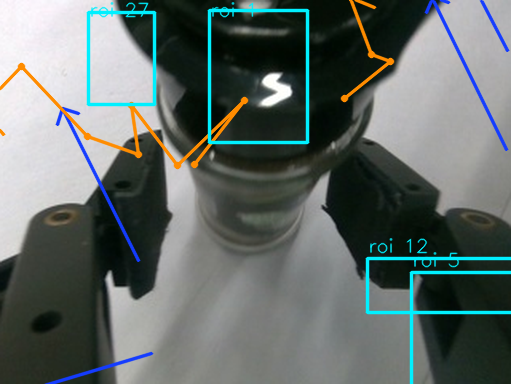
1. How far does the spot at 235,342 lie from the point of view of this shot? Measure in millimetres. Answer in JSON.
{"result_mm": 123}
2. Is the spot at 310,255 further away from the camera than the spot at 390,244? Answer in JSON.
{"result": true}
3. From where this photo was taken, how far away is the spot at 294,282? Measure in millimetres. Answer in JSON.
{"result_mm": 131}
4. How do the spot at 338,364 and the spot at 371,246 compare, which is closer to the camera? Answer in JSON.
{"result": "spot at 371,246"}
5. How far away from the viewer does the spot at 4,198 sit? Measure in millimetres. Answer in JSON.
{"result_mm": 137}
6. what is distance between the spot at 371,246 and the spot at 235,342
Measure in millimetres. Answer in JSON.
{"result_mm": 69}
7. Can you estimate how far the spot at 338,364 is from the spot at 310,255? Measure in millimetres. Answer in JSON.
{"result_mm": 38}
